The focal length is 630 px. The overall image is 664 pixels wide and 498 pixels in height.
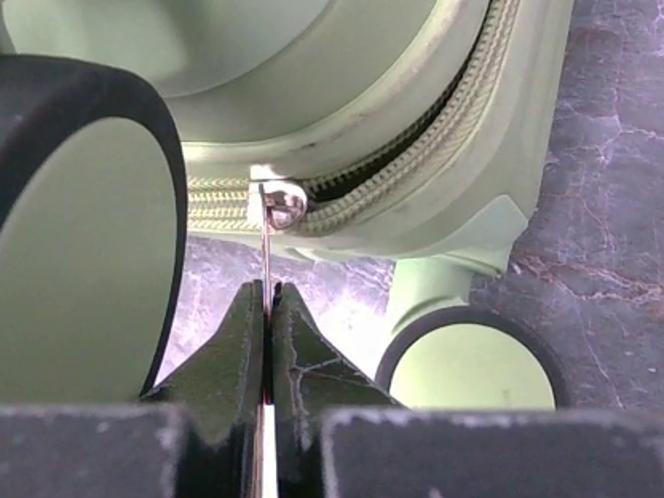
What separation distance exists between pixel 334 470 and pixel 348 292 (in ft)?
0.729

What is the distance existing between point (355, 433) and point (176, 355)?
0.266m

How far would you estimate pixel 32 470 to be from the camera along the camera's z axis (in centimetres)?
3.2

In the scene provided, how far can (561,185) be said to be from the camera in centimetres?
22.8

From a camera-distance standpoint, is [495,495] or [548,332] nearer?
[495,495]

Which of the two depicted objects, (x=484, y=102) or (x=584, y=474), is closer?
(x=584, y=474)

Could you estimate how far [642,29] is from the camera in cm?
22.6

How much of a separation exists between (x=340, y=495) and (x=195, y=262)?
10.51 inches

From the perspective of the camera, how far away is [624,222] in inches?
8.54

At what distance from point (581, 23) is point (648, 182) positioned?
6.6cm

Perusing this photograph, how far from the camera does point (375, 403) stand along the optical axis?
0.082m

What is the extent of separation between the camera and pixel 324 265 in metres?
0.261

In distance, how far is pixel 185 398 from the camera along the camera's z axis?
3.16 inches

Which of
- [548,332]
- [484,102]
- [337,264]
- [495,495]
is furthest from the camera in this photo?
[337,264]

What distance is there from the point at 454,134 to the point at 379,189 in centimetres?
2.1

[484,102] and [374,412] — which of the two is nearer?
[374,412]

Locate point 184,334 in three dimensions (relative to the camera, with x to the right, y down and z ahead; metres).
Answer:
(-0.069, 0.040, 0.287)

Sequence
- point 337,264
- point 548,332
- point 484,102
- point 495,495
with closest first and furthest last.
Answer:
point 495,495, point 484,102, point 548,332, point 337,264

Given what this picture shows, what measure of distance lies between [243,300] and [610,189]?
15.0 cm

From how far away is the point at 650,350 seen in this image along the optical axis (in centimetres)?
20.6

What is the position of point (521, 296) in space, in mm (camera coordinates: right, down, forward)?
(66, 16, 227)

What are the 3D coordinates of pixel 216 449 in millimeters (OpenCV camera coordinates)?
(-8, 13, 42)

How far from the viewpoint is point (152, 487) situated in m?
0.032
